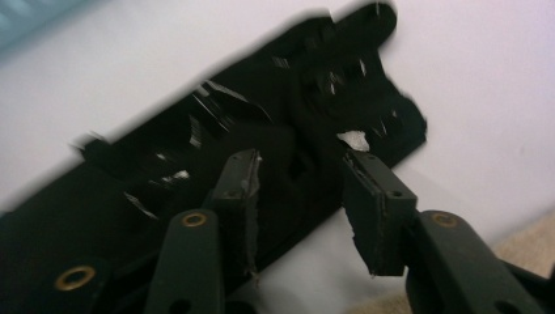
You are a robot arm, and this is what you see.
Say the depth of point x=402, y=175. (Unit: mm) -> roughly 110 mm
nearer the camera? point x=347, y=301 or point x=530, y=39 -> point x=347, y=301
Find which of point x=465, y=114 and point x=371, y=139 lies farther from the camera. -> point x=465, y=114
How far do you reckon point x=465, y=114 is from point x=402, y=175, in mm? -> roughly 56 mm
Quick one: depth of point x=227, y=145, in mm? -> roughly 122 mm
Compute the depth of point x=155, y=166 in camera coordinates. (Unit: mm) -> roughly 120 mm
